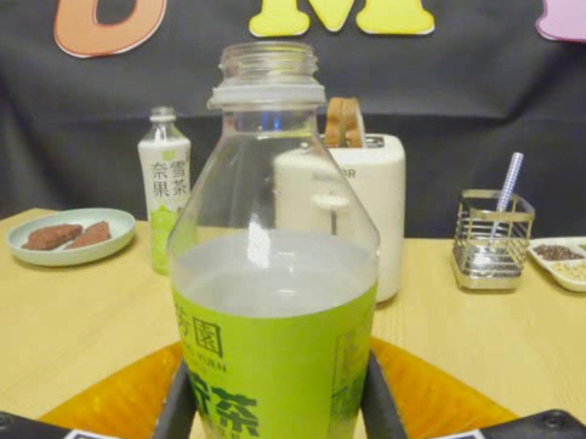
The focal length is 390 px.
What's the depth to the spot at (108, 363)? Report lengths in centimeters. 28.3 centimeters.
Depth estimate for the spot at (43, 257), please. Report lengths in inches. 17.5 inches.
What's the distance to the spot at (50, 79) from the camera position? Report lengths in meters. 0.673 meters.
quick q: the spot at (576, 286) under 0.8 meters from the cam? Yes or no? Yes.
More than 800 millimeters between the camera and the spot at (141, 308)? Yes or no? No.
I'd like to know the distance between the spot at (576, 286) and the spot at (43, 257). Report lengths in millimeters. 656 millimeters.
